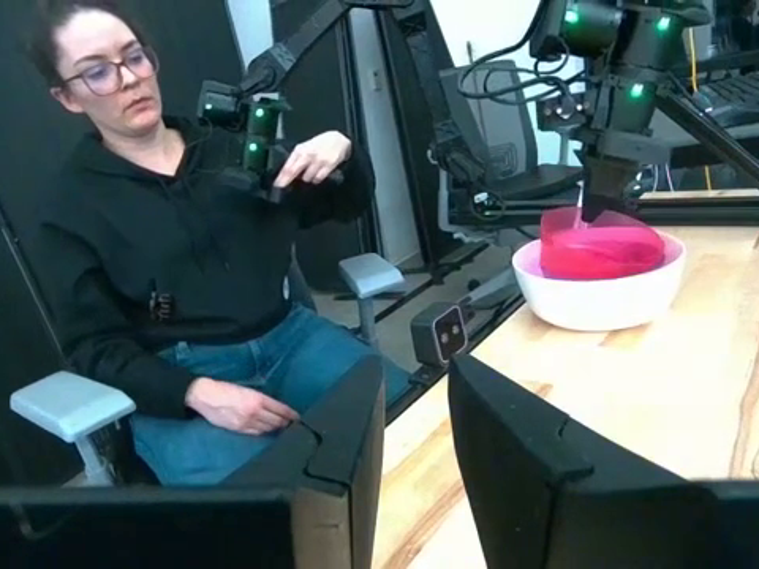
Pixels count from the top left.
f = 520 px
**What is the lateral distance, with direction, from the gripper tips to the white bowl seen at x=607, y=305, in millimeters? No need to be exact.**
198 millimetres right

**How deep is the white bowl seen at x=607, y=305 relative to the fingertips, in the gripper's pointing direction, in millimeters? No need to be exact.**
326 millimetres

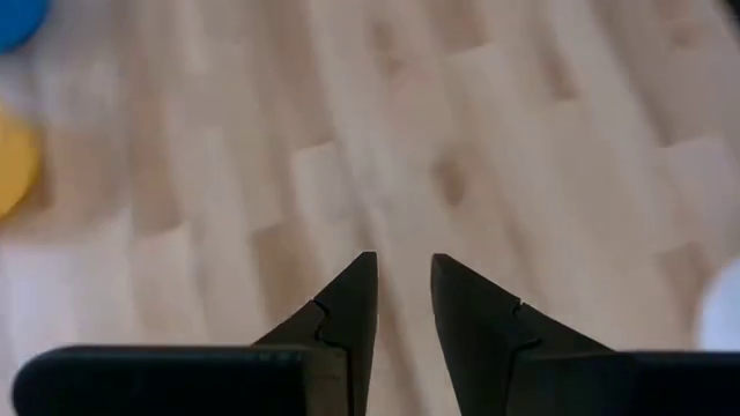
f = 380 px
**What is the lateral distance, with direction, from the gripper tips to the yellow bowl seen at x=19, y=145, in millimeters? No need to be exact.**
266 millimetres left

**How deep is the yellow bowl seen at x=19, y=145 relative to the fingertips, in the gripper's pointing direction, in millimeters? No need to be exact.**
170 millimetres

